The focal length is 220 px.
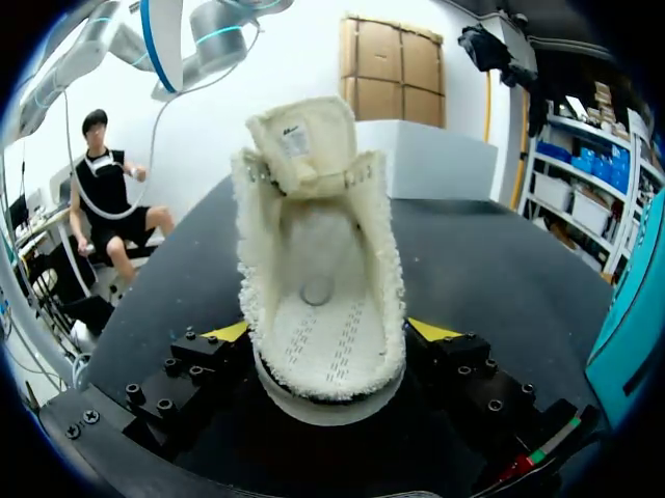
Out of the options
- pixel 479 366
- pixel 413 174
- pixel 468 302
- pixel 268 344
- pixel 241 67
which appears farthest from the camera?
pixel 241 67

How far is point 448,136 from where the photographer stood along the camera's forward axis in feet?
1.113

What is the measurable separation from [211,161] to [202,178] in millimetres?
151

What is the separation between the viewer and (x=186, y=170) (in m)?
1.286

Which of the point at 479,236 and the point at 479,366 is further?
the point at 479,236

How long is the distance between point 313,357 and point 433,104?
5.923 feet

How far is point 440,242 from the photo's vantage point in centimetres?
24.2

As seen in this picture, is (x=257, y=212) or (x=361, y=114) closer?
(x=257, y=212)

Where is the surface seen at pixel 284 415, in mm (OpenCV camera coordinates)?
(-23, 82, 81)

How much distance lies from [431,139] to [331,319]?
36.8cm

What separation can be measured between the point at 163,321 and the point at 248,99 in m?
1.523

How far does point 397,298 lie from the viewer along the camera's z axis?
95 millimetres

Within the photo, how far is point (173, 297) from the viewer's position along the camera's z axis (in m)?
0.144

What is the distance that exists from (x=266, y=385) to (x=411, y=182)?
1.268 feet

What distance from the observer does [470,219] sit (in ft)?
1.033

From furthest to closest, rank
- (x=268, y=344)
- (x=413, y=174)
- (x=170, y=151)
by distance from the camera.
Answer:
(x=170, y=151)
(x=413, y=174)
(x=268, y=344)

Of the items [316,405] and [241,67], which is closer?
[316,405]

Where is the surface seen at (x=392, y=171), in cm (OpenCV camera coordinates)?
(10.6, -13.3, 36.4)

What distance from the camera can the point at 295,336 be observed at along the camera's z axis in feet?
0.364

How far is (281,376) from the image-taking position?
7.2 cm

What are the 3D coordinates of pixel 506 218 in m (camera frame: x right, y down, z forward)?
(0.353, -0.057, 0.342)

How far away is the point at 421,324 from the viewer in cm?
10.2

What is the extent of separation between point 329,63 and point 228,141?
0.888 metres
